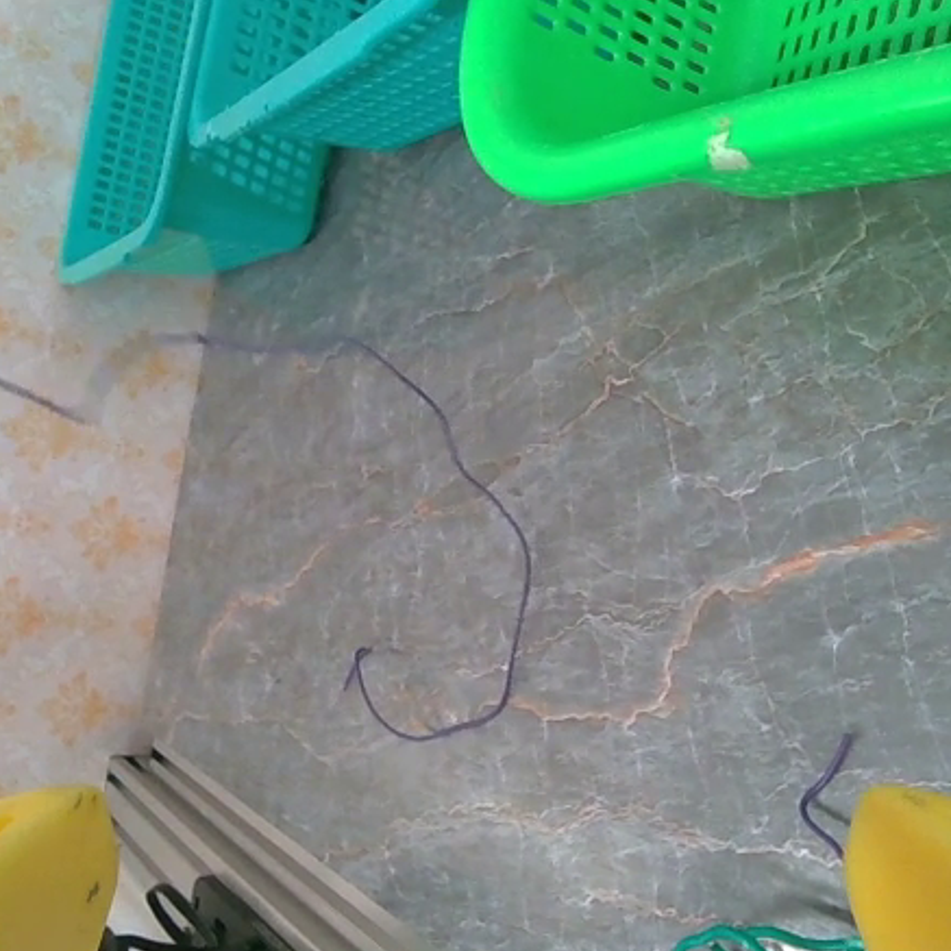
### Someone wants to drag the teal basket at x=349, y=68 to the green basket at x=601, y=94. Do they drag it right or left in the picture? Format: JSON
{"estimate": "right"}

### To reach the teal basket at x=349, y=68, does the gripper need to move down or up in the image? Format: JSON
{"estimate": "up"}

### which vertical way in the frame should the gripper move to line up with the green basket at x=601, y=94? Format: JSON
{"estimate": "up"}

